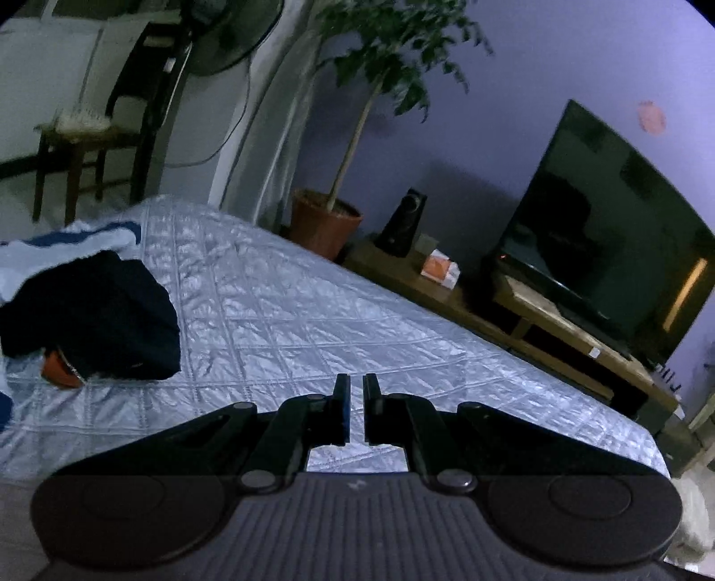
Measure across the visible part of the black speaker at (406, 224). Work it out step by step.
Actual size ≈ 10.6 cm
Edges: (392, 215), (416, 231)
Size in pixels = √((416 - 392)² + (231 - 215)²) = 29 px
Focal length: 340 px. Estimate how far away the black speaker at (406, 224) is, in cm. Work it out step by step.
Depth = focal length × actual size / size in pixels = 340 × 10.6 / 29 = 124.3 cm
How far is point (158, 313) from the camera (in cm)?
24.0
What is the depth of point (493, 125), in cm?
113.5
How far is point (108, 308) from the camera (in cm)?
18.7
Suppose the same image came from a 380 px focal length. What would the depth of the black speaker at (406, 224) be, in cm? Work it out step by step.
Depth = focal length × actual size / size in pixels = 380 × 10.6 / 29 = 138.9 cm
